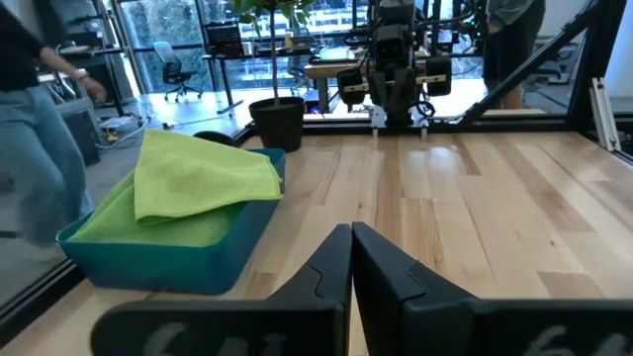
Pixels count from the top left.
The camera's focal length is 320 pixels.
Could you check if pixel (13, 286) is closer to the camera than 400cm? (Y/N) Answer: Y
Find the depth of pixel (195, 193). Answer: 37.7cm
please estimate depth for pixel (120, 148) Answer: 358.2cm
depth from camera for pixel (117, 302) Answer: 32.6cm
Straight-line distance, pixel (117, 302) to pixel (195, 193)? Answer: 13.6cm
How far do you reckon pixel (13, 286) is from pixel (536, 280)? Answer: 224.6cm
